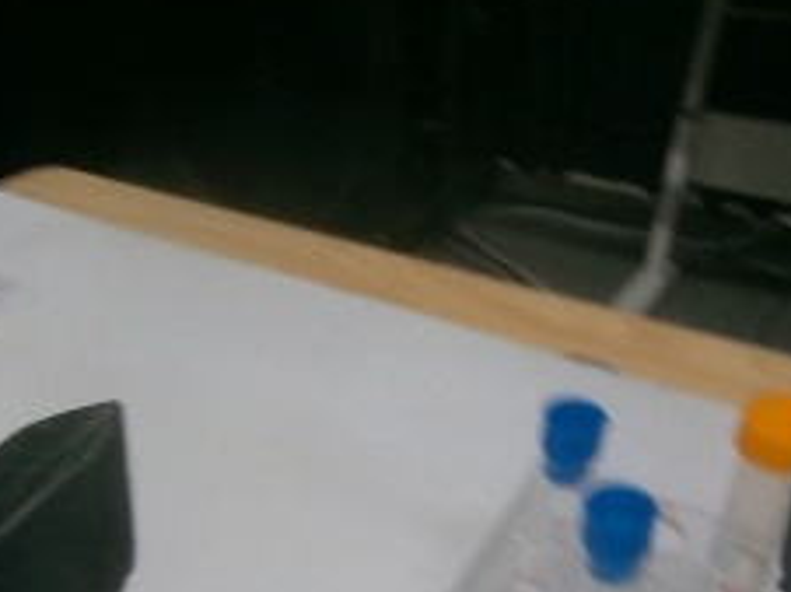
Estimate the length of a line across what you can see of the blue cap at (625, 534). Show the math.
Actual span ~ 1.4 cm
Edges: (586, 534), (649, 534)
Apparent span = 649 - 586 = 63 px
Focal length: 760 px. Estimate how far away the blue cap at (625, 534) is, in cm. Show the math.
Depth = focal length * actual span / apparent span = 760 * 1.4 / 63 = 16.9 cm
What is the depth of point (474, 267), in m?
1.795
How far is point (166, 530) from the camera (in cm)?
32.0
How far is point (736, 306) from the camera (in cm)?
166.4
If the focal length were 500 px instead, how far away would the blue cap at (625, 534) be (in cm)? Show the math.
Depth = focal length * actual span / apparent span = 500 * 1.4 / 63 = 11.1 cm
